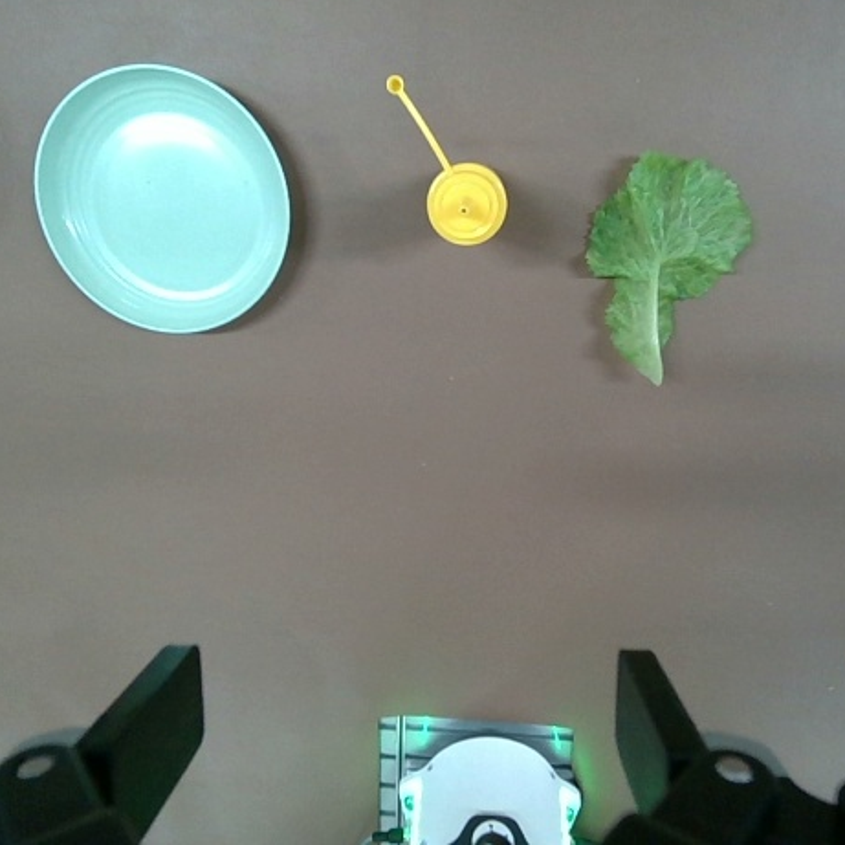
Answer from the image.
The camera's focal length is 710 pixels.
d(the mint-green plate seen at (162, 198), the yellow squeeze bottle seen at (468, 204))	29.2 centimeters
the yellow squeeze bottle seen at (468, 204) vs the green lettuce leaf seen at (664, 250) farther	the green lettuce leaf
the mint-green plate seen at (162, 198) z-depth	56.4 centimeters
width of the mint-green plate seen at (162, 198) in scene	20.4 centimeters
